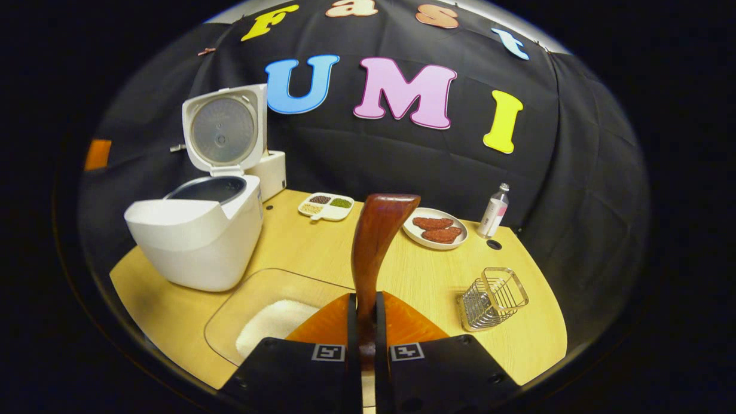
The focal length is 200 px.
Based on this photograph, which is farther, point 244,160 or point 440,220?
point 440,220

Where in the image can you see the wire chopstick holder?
[492, 300]

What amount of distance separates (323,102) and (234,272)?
26.76 inches

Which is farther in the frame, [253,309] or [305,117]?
[305,117]

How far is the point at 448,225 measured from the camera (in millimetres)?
550

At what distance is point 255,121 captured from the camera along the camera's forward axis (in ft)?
1.082

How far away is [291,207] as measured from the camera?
0.580 m

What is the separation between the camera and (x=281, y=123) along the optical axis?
2.128 ft

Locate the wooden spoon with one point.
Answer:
(375,240)

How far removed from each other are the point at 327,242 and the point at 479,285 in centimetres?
33.9

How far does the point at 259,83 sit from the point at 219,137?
0.462 m

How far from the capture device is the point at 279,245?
1.313 feet

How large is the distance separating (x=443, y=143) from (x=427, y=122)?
0.356 ft

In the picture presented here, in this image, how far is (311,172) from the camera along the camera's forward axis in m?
0.748

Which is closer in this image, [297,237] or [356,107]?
[297,237]

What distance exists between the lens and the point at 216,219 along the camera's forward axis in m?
0.198

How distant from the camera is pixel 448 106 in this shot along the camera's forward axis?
22.33 inches

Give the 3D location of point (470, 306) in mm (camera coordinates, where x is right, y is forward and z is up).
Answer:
(178, 252, -193)

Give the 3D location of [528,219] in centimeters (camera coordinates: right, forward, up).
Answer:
(81.6, 71.5, -7.0)
